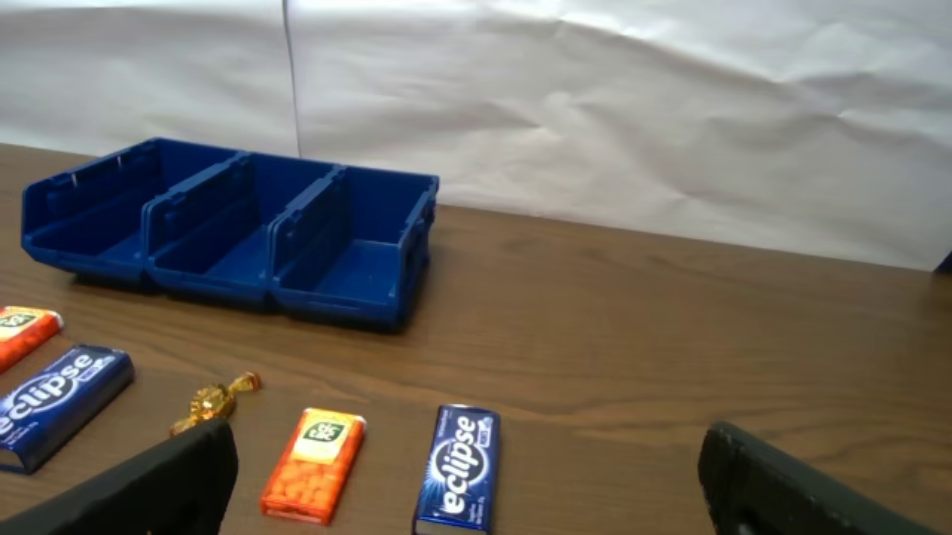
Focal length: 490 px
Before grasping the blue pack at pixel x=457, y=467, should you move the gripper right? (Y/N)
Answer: N
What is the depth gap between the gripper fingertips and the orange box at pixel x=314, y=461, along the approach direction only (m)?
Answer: 0.110 meters in the pointing direction.
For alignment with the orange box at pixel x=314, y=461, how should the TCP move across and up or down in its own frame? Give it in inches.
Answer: Move 3.5 inches to the left and 5.7 inches down.
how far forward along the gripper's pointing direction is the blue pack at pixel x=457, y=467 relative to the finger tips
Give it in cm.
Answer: 10.4 centimeters or so.
